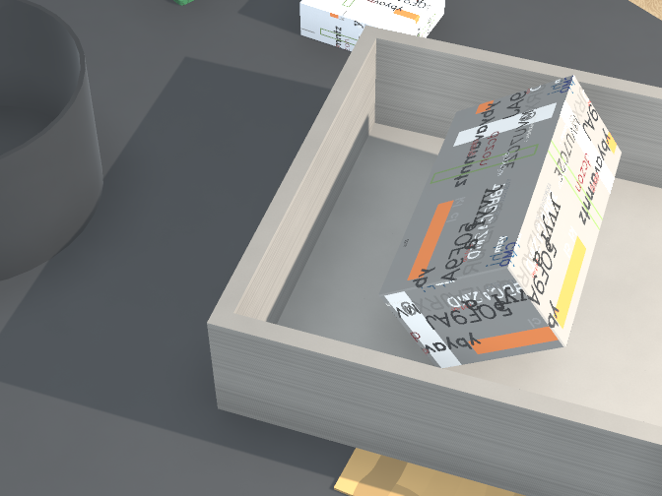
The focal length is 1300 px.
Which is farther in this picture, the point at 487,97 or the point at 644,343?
the point at 487,97

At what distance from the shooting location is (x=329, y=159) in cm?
78.3

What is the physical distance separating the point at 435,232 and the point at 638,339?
13.8 centimetres

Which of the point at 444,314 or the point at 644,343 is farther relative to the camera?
the point at 644,343

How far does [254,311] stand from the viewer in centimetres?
70.7

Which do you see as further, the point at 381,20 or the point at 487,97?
the point at 381,20

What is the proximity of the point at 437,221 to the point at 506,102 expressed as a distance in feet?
0.331

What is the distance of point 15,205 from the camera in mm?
752

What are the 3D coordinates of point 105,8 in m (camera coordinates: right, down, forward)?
(-0.167, -0.178, 0.971)

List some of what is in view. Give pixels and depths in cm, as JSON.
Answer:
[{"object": "box", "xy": [505, 227], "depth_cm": 68.0}]

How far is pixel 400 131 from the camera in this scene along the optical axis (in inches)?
34.23

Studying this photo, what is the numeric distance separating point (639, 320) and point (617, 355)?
3.1 centimetres

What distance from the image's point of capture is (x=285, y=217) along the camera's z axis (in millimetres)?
720

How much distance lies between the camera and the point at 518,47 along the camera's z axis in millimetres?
936

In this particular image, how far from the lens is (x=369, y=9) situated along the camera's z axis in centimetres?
91.8

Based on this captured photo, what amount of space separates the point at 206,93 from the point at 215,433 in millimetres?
286

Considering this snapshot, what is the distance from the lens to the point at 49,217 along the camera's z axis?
779 millimetres

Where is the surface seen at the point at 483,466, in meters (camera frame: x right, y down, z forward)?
(0.079, 0.114, 0.675)
